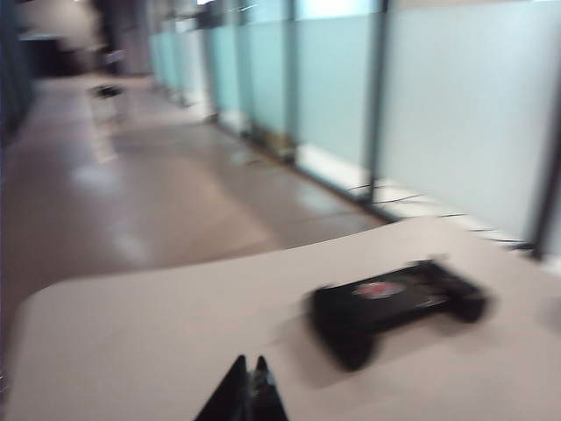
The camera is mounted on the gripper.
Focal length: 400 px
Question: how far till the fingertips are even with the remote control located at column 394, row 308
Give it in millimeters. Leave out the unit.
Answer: 297

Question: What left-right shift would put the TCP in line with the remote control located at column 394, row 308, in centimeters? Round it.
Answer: right by 13

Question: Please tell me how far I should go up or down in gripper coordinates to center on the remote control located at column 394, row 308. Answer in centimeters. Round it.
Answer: down by 25

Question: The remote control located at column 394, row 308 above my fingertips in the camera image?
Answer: yes

